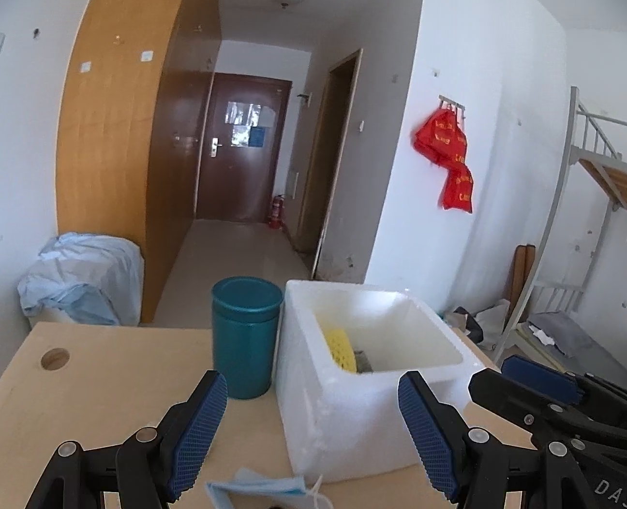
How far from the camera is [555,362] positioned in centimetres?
102.5

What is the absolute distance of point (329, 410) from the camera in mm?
197

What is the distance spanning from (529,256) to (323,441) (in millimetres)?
2541

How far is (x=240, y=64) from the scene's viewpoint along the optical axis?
3.18 metres

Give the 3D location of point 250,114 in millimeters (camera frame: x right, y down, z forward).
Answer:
(-786, -1821, 3481)

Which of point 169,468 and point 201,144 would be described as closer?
point 169,468

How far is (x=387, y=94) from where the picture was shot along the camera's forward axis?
1.58 m

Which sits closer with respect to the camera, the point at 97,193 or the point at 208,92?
the point at 97,193

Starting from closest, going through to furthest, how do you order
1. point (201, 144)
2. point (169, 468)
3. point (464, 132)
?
point (169, 468), point (464, 132), point (201, 144)

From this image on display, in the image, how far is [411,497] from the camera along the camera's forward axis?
23.7 centimetres

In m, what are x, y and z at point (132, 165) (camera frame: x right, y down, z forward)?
(-0.896, -0.479, 1.251)

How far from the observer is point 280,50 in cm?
323.9

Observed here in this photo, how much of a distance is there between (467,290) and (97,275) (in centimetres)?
230.7

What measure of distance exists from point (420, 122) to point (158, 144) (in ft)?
4.68

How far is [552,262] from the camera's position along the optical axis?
1818 mm

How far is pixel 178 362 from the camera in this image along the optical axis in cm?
39.1

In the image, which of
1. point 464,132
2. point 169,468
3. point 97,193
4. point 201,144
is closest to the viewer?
point 169,468

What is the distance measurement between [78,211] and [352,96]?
1.99 metres

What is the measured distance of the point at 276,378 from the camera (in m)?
0.37

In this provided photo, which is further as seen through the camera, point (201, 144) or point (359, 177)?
point (201, 144)

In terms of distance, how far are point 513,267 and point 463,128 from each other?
1.26m

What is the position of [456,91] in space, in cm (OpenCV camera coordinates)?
(82.7, -99.6, 142.2)

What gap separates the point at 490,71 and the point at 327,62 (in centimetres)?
180.5
